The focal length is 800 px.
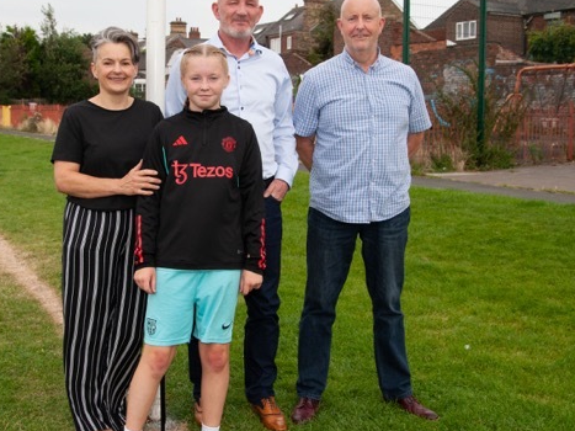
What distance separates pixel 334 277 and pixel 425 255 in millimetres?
3865

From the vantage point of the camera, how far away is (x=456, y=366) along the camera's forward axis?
481 centimetres

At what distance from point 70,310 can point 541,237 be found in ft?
18.7

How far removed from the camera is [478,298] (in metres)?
6.31

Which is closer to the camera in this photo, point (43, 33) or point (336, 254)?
point (336, 254)

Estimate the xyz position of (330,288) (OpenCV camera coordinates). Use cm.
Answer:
(21, 37, 408)

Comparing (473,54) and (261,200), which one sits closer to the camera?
(261,200)

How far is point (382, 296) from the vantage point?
4099 millimetres

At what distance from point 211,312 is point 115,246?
1.89ft

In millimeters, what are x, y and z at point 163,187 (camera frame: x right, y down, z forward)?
(-514, -114, 3283)

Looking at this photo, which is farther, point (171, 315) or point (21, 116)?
point (21, 116)

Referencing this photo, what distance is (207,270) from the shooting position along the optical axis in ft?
10.8

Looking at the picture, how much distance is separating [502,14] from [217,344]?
45.3m

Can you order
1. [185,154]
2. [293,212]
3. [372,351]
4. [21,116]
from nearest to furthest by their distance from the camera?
[185,154] → [372,351] → [293,212] → [21,116]

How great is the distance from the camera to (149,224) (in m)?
3.28

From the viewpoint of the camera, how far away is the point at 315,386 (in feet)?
13.4

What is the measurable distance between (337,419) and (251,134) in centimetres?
153

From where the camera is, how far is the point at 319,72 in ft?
13.1

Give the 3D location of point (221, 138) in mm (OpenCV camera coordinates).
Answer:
(-275, -319, 3299)

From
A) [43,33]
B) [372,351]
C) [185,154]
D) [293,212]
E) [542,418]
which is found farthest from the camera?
[43,33]

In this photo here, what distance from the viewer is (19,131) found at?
37.5 metres

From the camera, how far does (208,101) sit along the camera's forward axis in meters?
3.26

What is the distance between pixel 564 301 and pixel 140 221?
3940 mm
